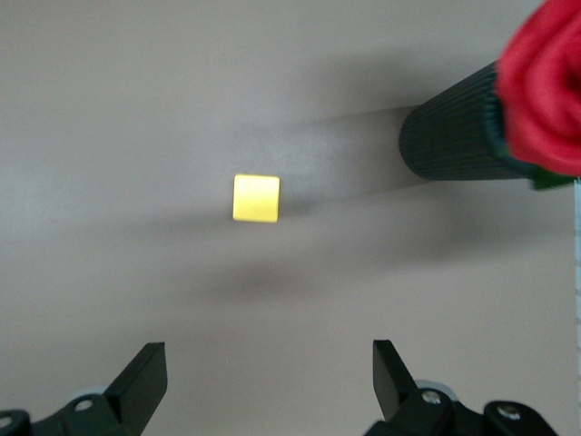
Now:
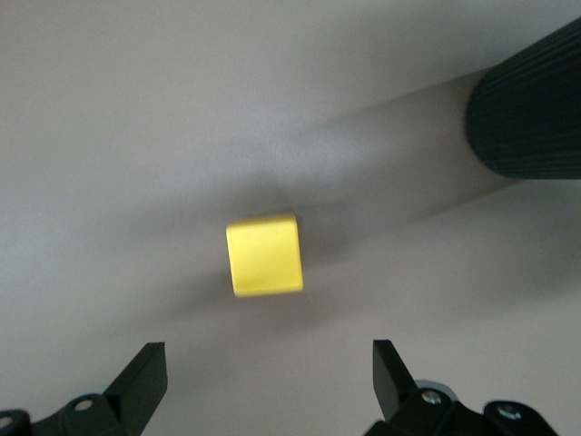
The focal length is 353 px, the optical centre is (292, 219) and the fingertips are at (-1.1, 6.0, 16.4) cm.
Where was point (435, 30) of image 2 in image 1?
[389, 75]
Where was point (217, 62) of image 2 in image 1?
[244, 71]
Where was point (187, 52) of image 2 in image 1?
[225, 61]
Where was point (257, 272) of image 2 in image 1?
[250, 207]
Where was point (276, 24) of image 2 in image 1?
[288, 53]
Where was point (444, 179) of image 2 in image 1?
[380, 172]
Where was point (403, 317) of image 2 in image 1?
[343, 260]
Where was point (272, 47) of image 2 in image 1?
[283, 67]
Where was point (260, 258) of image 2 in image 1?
[254, 199]
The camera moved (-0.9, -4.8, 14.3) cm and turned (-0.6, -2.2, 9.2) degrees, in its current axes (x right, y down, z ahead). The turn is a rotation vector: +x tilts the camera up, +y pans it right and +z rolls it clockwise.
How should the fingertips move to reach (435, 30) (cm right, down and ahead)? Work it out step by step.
In image 1: (389, 75)
Lens distortion: small
Corrected for the turn = (389, 75) rotated by (0.6, 2.2, -9.2) degrees = (379, 54)
Parallax in x = 379 − 435 = -56 px
Pixels from centre = 379 − 292 = 87 px
Depth = (focal length × move right − pixels from centre × move ahead) ÷ parallax = (353 × (-0.9) − 87 × 14.3) ÷ (-56) = (-317.7 − 1244.1) ÷ (-56) = -1561.8 ÷ (-56) = 27.9 cm
Right of the camera ≈ 11.4 cm
Down from the camera ≈ -15.1 cm
From the fingertips = (right, down, depth) − fingertips = (11.4, -15.1, 27.9) − (-1.1, 6.0, 16.4) = (12.5, -21.1, 11.5) cm
Between the fingers? no
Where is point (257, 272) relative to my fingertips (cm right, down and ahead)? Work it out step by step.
In image 1: (250, 207)
Lens distortion: small
Corrected for the turn = (250, 207) rotated by (0.6, 2.2, -9.2) degrees = (262, 209)
Parallax in y = 209 − 272 = -63 px
Pixels from centre = 209 − 219 = -10 px
Depth = (focal length × move down − pixels from centre × move ahead) ÷ parallax = (353 × (-4.8) − (-10) × 14.3) ÷ (-63) = (-1694.4 − (-143)) ÷ (-63) = -1551.4 ÷ (-63) = 24.6 cm
Right of the camera = (x − centre x) × depth ÷ focal length = (257 − 292) × 24.6 ÷ 353 = -2.4 cm
Down from the camera = (y − centre y) × depth ÷ focal length = (272 − 219) × 24.6 ÷ 353 = 3.7 cm
From the fingertips = (right, down, depth) − fingertips = (-2.4, 3.7, 24.6) − (-1.1, 6.0, 16.4) = (-1.3, -2.3, 8.2) cm
Between the fingers? no
